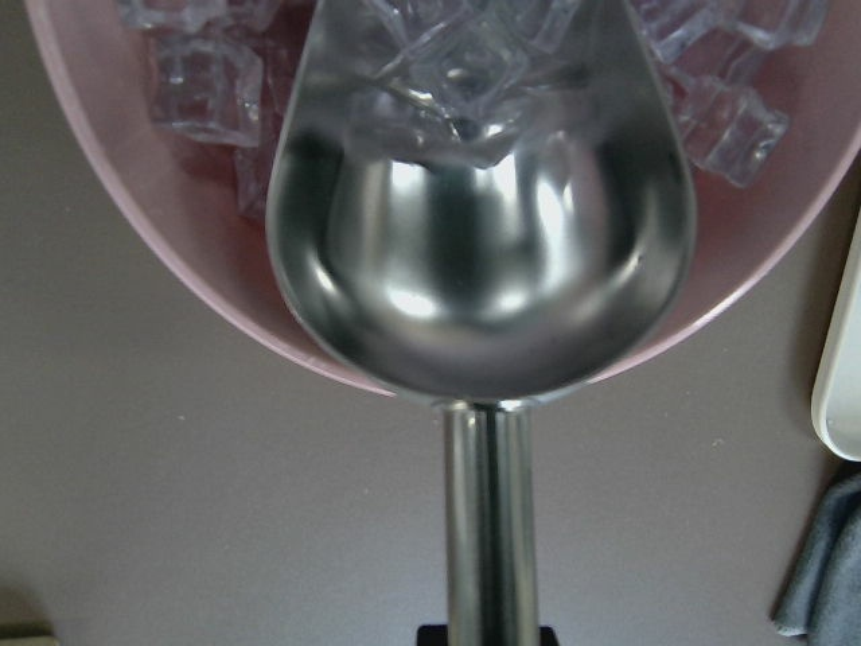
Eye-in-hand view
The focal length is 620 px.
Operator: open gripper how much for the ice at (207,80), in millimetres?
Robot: Just about 27 millimetres.
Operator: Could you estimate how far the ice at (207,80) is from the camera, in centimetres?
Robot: Maybe 16.8 centimetres.
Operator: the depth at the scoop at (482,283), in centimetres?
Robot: It's 16.7 centimetres away.
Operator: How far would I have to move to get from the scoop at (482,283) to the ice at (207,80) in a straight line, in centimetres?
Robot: It comes to 9.2 centimetres.
